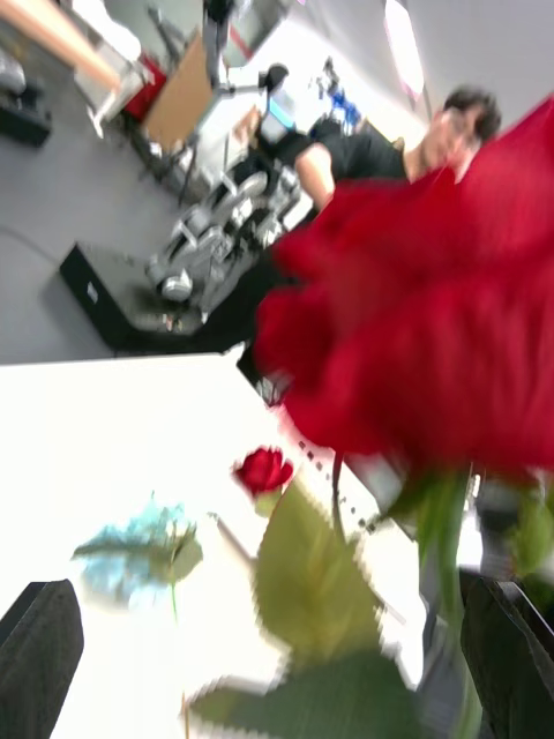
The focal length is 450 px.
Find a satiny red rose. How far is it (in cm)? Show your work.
Location: (260, 470)
Edge pixels: (244, 486), (282, 457)
Apparent size = √((282 - 244)² + (486 - 457)²) = 48 px
Physical size ≈ 7.8 cm
Distance from the camera = focal length × physical size / apparent size = 450 × 7.8 / 48 = 73.1 cm
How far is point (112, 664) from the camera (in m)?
0.416
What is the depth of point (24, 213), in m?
2.458
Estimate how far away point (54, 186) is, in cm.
294.4
